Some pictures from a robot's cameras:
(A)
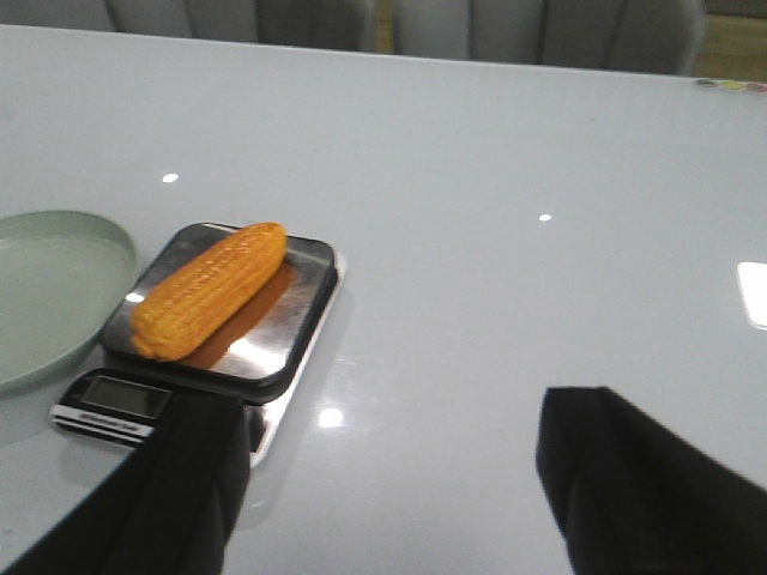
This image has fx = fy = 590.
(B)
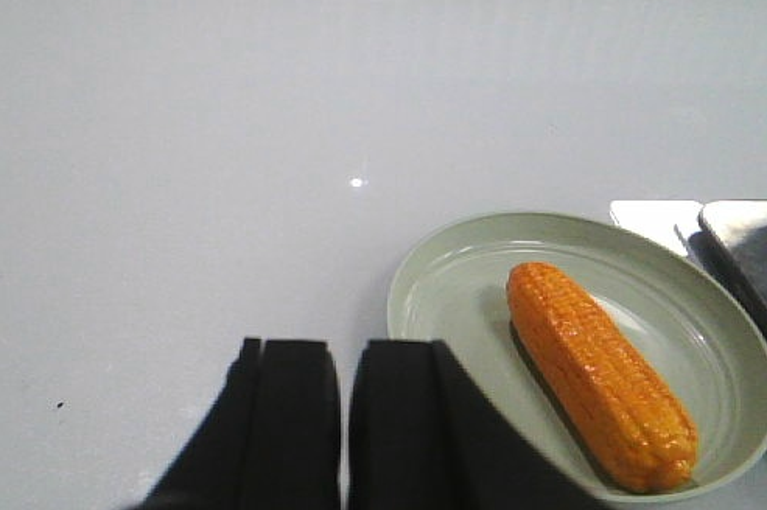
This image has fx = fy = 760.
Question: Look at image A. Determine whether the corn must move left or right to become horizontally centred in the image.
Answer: right

